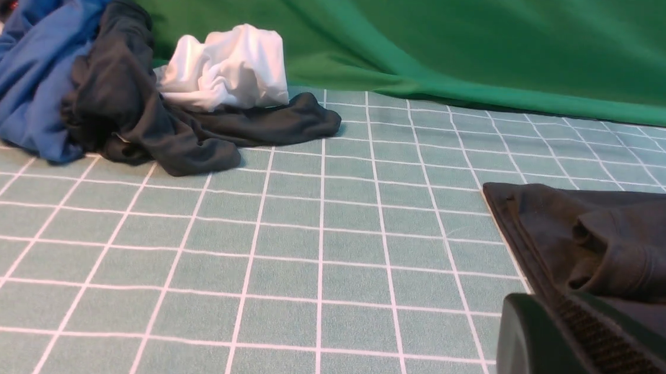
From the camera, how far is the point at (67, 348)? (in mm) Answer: 286 millimeters
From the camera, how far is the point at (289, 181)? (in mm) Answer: 454 millimeters
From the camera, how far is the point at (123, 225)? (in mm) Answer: 379 millimeters
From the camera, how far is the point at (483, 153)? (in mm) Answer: 541 millimeters
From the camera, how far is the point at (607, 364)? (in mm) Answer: 88 millimeters
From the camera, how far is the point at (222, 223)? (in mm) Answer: 393 millimeters
